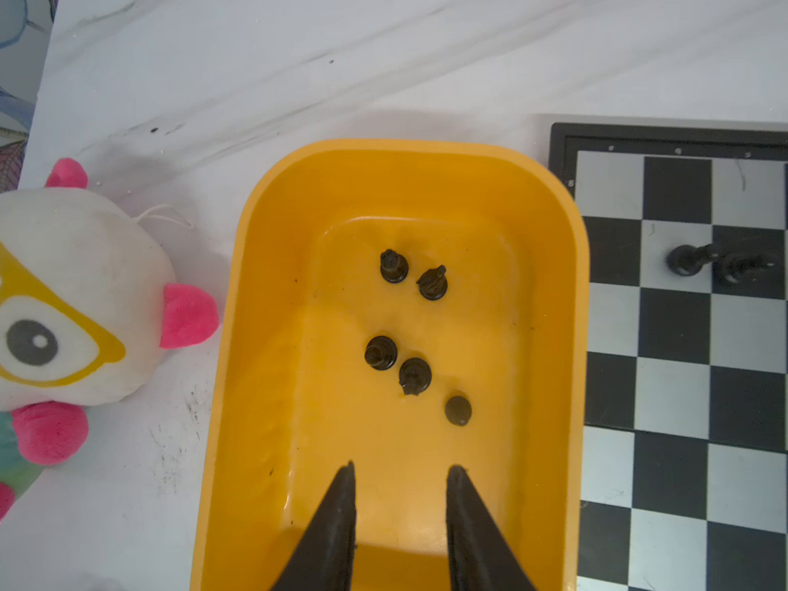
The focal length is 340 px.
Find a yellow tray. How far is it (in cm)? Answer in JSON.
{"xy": [472, 209], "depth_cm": 20.1}
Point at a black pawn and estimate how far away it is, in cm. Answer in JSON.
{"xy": [686, 259], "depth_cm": 17.5}
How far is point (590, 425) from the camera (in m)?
0.181
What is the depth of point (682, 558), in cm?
17.0
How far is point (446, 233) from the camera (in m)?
0.215
